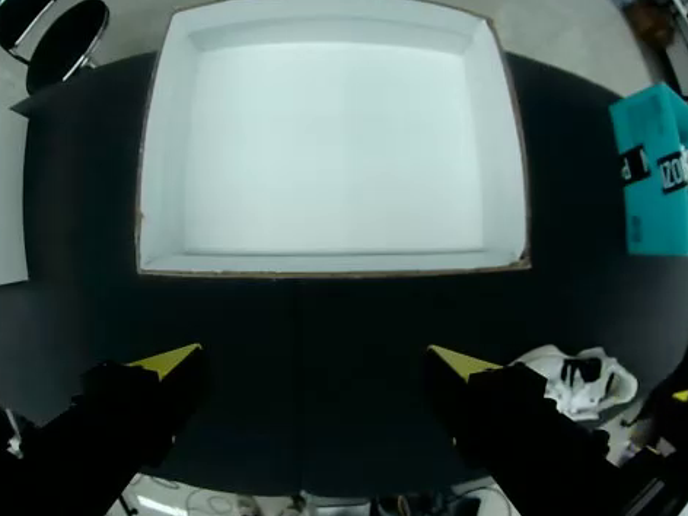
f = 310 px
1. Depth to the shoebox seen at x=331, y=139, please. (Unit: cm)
Estimated at 34.2 centimeters.
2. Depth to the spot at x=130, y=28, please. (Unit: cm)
Estimated at 52.6 centimeters.
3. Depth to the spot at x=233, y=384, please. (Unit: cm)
Estimated at 35.3 centimeters.
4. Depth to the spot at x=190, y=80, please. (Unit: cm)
Estimated at 30.8 centimeters.
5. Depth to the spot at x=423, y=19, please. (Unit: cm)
Estimated at 27.4 centimeters.
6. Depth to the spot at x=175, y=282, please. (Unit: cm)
Estimated at 33.8 centimeters.
